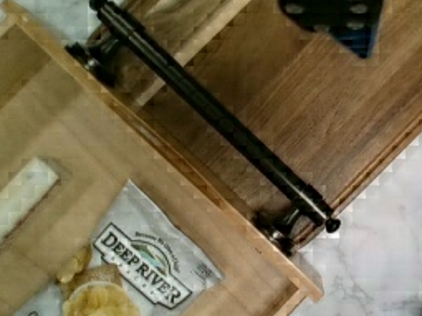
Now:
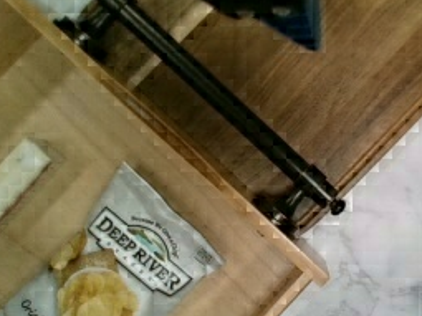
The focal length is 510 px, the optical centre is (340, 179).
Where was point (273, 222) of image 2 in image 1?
[271, 240]
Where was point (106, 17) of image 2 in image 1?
[115, 43]
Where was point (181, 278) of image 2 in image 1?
[181, 292]
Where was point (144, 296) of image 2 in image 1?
[146, 309]
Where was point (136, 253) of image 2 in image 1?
[139, 268]
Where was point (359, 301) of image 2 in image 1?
[354, 315]
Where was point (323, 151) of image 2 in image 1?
[320, 169]
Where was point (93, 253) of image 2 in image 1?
[98, 268]
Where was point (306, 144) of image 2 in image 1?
[305, 163]
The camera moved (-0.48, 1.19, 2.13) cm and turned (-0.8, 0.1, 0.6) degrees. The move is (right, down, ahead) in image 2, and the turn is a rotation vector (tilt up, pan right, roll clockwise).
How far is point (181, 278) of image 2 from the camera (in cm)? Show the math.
Same point in image 1: (181, 292)
Lens distortion: small
Without the rotation = (181, 292) rotated by (0.8, -0.1, -0.6) degrees = (182, 286)
Parallax in y = 286 - 278 = 8 px, too small to triangulate
Depth ≈ 46.8 cm
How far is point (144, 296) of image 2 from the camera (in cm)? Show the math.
Same point in image 1: (146, 309)
Lens distortion: small
Without the rotation = (146, 309) rotated by (0.8, -0.1, -0.6) degrees = (147, 304)
Parallax in y = 304 - 296 = 8 px, too small to triangulate
Depth ≈ 46.2 cm
